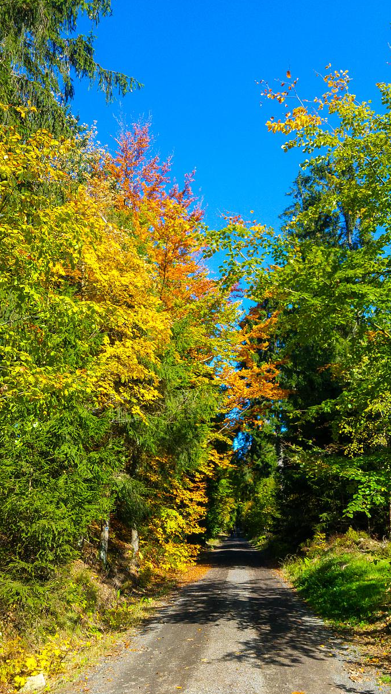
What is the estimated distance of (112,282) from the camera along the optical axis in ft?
34.6

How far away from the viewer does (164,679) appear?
622cm

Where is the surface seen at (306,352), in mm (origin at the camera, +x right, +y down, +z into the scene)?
(5025, 233, 19732)

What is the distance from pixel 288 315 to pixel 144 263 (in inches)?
197

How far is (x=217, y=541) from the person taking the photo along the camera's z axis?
46485 millimetres

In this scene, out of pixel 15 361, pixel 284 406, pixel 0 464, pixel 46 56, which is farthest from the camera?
pixel 284 406

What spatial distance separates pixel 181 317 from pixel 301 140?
29.2 ft

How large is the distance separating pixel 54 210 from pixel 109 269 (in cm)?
491

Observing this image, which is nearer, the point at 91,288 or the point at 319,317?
the point at 319,317

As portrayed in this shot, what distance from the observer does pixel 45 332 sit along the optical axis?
5.63 m

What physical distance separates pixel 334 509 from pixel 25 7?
17.8 metres

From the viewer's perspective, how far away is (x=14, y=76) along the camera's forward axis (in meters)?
9.88

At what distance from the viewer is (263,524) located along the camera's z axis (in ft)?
100

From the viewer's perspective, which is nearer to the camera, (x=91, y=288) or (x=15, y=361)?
(x=15, y=361)

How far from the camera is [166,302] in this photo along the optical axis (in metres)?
15.6

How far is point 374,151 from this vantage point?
7460 millimetres

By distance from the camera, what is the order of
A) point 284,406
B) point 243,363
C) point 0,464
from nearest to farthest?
point 0,464, point 284,406, point 243,363

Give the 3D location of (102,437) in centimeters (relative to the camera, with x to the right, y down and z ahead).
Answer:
(-251, 242, 1170)

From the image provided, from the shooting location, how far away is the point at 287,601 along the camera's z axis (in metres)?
11.7

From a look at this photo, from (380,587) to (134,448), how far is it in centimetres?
738

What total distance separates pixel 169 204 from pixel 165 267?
2023mm

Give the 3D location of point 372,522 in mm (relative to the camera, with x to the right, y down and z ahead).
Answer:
(6285, 6254, 15407)

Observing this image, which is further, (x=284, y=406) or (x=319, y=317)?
(x=284, y=406)
